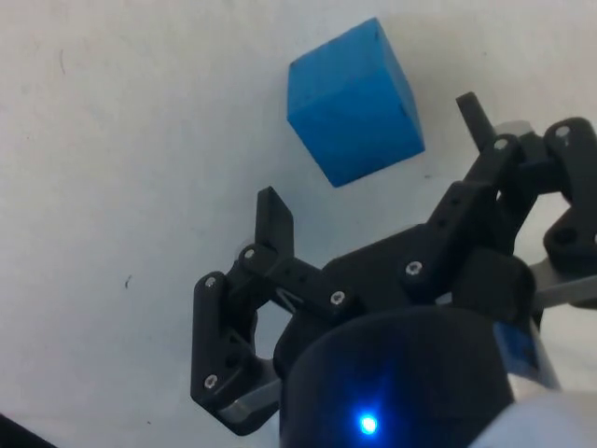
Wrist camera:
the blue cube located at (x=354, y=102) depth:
24.6 centimeters
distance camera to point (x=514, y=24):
27.4 centimeters
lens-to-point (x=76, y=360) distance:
48.4 centimeters
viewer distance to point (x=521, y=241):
37.7 centimeters
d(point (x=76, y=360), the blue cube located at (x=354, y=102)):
35.9 centimeters
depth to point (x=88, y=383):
50.9 centimeters
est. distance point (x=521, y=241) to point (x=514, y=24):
15.4 centimeters
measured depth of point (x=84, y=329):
45.2 centimeters
